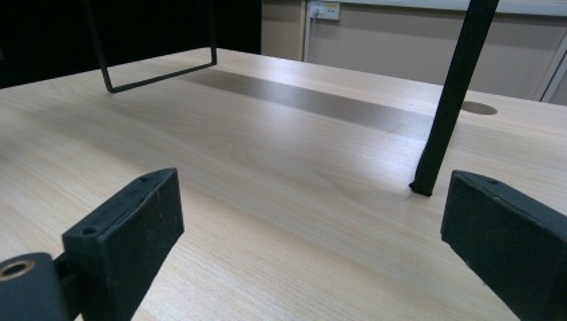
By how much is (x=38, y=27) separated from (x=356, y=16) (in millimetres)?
1251

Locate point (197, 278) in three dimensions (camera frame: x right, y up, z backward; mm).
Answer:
(-40, -55, -137)

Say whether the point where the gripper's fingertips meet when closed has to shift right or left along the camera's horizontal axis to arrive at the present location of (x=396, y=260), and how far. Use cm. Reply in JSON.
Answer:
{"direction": "right", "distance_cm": 5.1}

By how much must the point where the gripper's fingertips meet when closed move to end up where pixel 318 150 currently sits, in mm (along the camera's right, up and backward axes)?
(22, 18, -136)

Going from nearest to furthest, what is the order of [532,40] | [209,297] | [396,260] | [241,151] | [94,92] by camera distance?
[209,297] → [396,260] → [241,151] → [94,92] → [532,40]

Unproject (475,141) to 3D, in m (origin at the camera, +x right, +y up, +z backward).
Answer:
(0.183, 0.020, -0.274)

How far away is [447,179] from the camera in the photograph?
0.216 meters

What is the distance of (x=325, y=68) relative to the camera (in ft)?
1.608

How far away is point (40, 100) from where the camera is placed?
0.323 meters

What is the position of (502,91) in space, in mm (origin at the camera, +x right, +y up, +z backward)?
(918, 295, -1205)

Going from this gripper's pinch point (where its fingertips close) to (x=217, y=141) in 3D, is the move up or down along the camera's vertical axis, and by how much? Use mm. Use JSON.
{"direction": "up", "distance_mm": 27}

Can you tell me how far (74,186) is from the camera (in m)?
0.194

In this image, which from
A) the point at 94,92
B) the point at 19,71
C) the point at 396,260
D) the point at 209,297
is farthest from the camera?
the point at 19,71

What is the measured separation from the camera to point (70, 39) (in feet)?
3.371

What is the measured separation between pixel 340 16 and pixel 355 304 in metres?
1.513

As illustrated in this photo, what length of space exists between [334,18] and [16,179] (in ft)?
4.875

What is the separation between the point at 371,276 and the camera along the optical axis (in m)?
0.145

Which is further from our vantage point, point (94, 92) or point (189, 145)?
point (94, 92)

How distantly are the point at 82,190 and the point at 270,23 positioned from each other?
166.0 centimetres

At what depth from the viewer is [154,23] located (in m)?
0.998

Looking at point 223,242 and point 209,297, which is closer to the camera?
point 209,297

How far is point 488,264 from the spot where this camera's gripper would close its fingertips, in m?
0.061

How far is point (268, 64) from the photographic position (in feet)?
1.641

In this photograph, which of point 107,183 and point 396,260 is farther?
point 107,183

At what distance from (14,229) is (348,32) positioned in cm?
150.7

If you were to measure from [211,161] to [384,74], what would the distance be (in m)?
1.380

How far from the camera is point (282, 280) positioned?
13.8 cm
